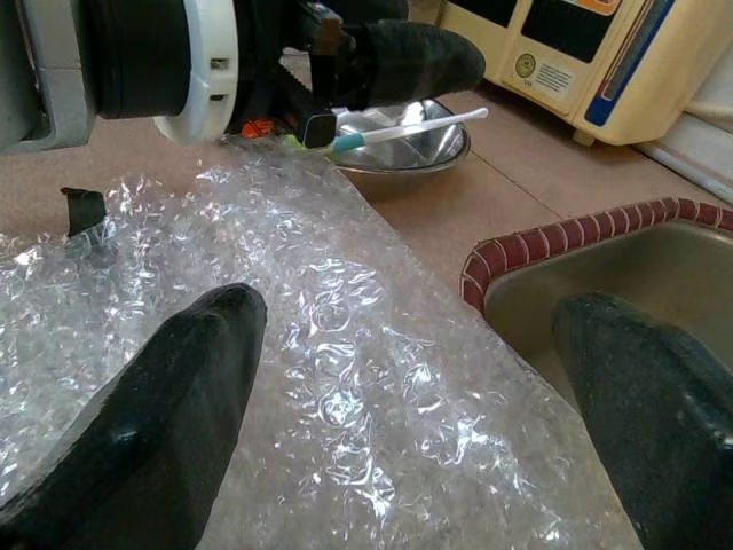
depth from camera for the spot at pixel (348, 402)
around 10.5 cm
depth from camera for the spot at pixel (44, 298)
around 12.1 cm
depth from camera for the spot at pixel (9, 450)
around 9.1 cm
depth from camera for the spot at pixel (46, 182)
around 19.5 cm
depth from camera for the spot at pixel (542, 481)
around 9.7 cm
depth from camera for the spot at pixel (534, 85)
around 37.6 cm
